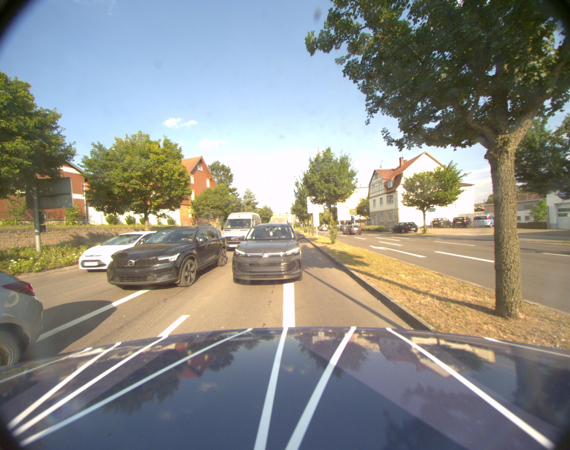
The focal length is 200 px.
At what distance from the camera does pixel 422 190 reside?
21759 mm

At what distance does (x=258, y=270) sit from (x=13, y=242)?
67.5ft

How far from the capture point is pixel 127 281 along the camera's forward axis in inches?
176

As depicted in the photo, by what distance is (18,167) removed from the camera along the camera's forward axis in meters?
6.93

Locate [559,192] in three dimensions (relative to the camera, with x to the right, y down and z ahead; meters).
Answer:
(15.03, -1.90, 11.01)

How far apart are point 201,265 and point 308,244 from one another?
11.0m

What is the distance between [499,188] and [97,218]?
98.9 feet

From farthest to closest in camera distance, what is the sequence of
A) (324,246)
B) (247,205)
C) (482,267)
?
(247,205) > (324,246) > (482,267)

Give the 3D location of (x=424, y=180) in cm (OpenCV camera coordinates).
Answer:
(1447, -491, 2096)

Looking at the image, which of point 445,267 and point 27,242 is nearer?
point 445,267

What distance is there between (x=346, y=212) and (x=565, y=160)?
6322 cm

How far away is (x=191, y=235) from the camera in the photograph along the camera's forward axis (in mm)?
6274

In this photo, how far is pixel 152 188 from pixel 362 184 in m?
76.2

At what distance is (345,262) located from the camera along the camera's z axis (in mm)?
7841

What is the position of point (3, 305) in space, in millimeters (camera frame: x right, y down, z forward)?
(-2819, 781, 1995)

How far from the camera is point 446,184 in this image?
64.1ft

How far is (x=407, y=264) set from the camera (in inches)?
298

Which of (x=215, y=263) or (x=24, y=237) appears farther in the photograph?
(x=24, y=237)

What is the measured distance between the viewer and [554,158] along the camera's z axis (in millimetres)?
11580

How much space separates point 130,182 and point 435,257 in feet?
57.5

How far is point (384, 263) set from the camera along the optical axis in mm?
7478

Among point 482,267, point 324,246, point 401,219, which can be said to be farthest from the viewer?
point 401,219

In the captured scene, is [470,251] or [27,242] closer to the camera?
[470,251]
